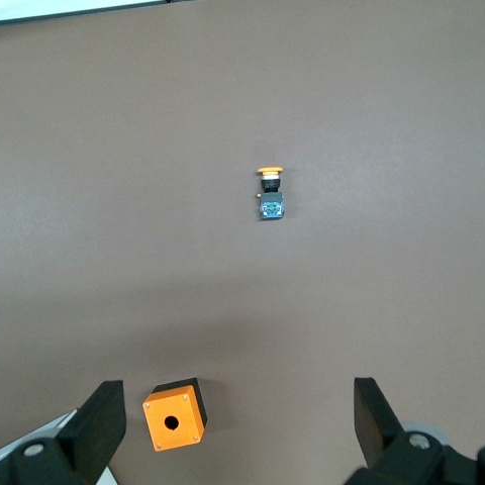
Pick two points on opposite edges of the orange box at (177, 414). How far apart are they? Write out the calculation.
Real span ≈ 8.1 cm
Endpoints: (147, 422), (201, 409)
Span in the image = √((201 − 147)² + (422 − 409)²) = 56 px
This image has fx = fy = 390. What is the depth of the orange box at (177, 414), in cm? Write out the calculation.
Distance = focal length × real span / span in the image = 390 × 8.1 / 56 = 56.4 cm
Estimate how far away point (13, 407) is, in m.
0.654
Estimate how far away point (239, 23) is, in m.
0.608
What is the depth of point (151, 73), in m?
0.618
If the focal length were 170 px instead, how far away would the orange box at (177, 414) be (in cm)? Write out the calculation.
Distance = focal length × real span / span in the image = 170 × 8.1 / 56 = 24.6 cm
